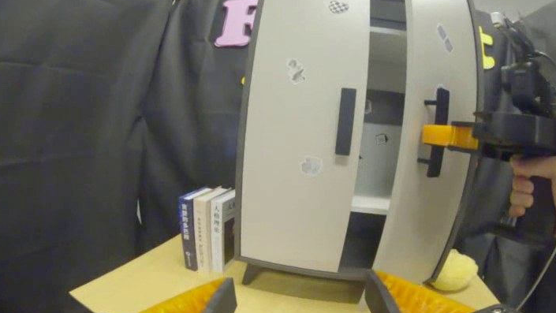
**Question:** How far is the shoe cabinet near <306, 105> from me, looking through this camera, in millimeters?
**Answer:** Roughly 500 millimeters from the viewpoint.

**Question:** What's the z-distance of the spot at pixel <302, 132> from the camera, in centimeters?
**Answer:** The spot at pixel <302, 132> sits about 50.9 centimeters away.

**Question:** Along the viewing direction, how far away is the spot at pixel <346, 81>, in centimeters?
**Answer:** About 47.3 centimeters.

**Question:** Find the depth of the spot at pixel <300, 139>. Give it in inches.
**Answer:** It's about 20.1 inches away.

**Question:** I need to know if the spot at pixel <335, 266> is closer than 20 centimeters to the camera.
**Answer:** No

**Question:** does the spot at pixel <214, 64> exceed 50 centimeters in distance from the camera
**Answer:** Yes

